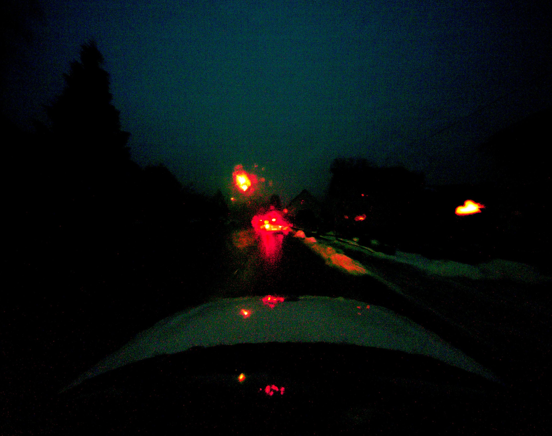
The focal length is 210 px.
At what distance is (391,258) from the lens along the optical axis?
290 inches

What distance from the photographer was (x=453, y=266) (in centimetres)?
545

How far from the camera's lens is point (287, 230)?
2395cm

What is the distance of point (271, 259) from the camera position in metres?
7.81

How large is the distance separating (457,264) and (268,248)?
7064 millimetres

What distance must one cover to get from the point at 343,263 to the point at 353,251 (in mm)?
3331

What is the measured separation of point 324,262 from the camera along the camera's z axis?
7207 mm

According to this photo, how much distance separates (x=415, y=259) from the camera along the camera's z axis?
765 centimetres

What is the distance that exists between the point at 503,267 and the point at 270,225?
1632 centimetres

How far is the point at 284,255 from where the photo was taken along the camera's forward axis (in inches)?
328

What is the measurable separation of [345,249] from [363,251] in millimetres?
1072

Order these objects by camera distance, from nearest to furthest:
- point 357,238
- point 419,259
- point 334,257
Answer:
1. point 334,257
2. point 419,259
3. point 357,238

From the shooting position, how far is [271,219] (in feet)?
67.3

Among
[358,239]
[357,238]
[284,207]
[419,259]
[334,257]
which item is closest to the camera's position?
[334,257]

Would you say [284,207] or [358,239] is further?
[284,207]

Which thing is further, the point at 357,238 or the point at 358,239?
the point at 357,238

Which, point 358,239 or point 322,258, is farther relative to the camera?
point 358,239

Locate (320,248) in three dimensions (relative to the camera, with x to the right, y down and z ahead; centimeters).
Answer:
(177, 137, 909)

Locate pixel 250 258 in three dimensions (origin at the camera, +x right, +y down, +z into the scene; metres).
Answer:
(-1.11, 1.56, 7.86)

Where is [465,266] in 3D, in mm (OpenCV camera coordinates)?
(4809, 1280, 5338)

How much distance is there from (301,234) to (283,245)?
5.77 meters

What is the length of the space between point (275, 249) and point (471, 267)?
6.97m

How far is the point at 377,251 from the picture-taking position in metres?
8.60
